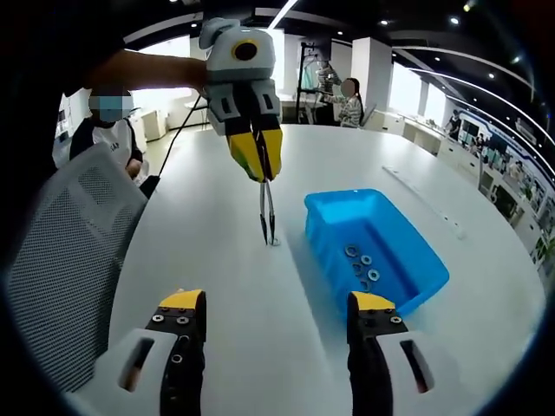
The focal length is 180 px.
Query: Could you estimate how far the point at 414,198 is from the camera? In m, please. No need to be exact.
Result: 0.33 meters
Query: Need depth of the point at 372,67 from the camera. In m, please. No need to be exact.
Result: 2.71 meters
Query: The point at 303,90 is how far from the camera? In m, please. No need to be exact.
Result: 1.60 meters
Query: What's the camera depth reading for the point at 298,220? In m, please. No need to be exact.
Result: 0.26 meters
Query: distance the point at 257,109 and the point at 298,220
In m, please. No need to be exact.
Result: 0.16 meters
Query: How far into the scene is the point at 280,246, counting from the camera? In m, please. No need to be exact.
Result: 0.22 meters
